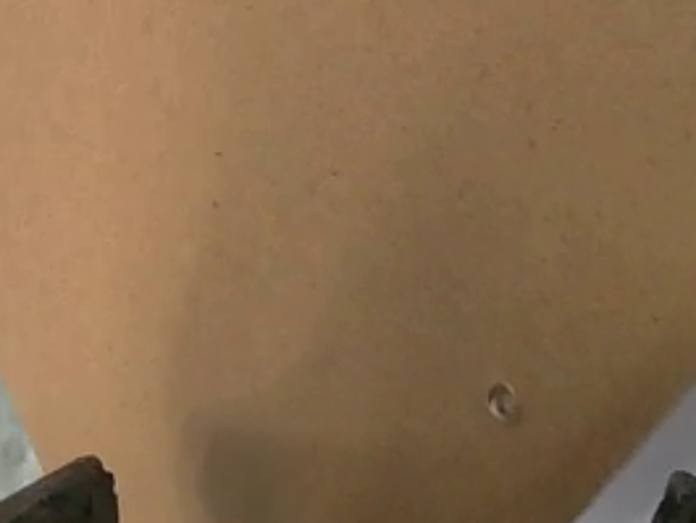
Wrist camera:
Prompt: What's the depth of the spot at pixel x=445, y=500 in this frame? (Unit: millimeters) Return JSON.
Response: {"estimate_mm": 132}

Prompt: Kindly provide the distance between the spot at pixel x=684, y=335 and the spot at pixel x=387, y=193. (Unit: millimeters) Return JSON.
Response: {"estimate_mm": 42}

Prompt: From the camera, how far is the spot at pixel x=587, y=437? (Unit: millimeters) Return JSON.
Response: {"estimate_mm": 115}

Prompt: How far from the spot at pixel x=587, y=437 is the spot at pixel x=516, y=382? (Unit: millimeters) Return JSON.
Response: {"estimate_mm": 10}

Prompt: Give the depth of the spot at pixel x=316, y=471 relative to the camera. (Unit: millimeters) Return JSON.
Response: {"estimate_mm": 150}

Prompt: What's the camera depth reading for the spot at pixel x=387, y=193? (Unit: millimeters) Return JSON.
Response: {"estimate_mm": 133}

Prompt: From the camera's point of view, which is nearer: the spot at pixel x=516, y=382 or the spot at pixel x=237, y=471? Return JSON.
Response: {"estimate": "spot at pixel x=516, y=382"}

